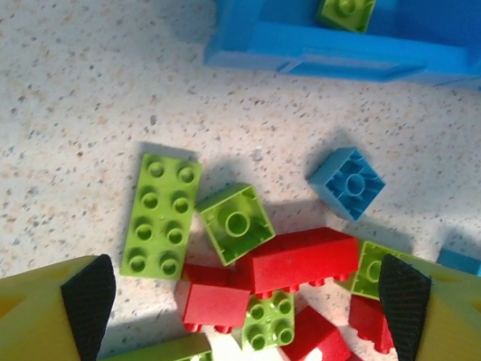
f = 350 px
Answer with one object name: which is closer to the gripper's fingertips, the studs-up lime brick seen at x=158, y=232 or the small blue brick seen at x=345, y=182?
the studs-up lime brick

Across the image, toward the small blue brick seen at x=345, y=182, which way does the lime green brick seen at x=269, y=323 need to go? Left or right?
right

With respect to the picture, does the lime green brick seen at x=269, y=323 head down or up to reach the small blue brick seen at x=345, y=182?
up

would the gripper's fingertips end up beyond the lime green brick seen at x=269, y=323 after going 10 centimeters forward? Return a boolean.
true

